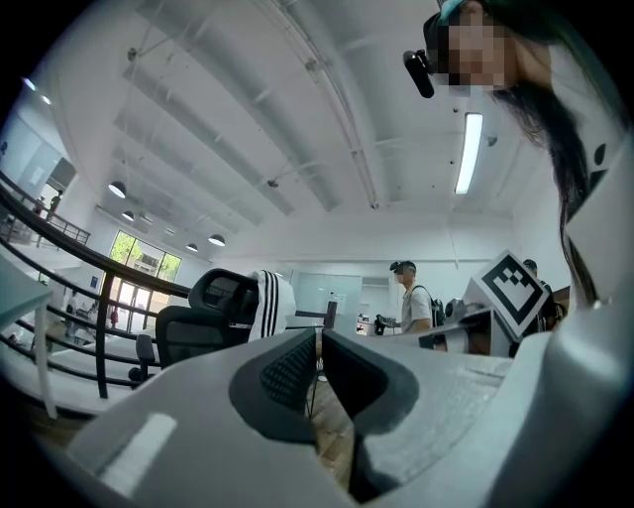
**Camera distance of the chair located at 193,332?**
About 1.2 ft.

**Distance of the spot at 270,213 from the lens?**
About 14.8 ft.

**Depth-wise, which is further back, the spot at 371,185 or the garment located at 269,303?**
The spot at 371,185.

**Which is the far one, the spot at 434,158 or the spot at 321,308?**
The spot at 321,308.

**The spot at 314,292 — depth?**
About 16.4 ft.

**What distance separates the spot at 323,145 from the camera?**
About 7.4 ft.

**Tell me how far it is between the chair located at 193,332 and the garment located at 269,303.**
About 0.9 ft.

